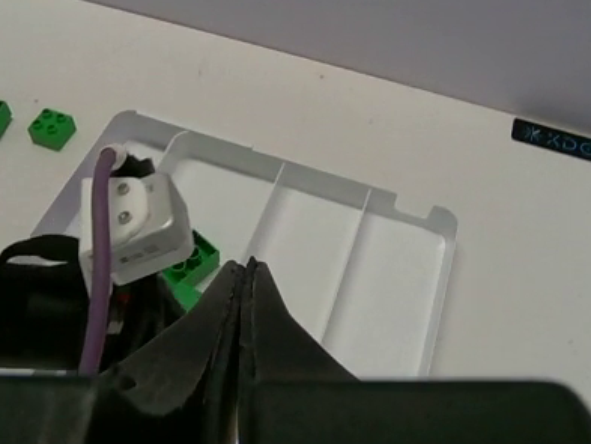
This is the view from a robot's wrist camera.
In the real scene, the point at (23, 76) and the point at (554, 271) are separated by 567 millimeters, point to point.
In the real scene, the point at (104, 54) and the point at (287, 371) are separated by 638 millimeters, point to point.
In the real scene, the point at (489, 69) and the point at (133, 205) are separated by 456 millimeters, point to point.
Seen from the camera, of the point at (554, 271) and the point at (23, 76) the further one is the point at (23, 76).
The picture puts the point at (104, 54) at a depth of 646 millimeters.
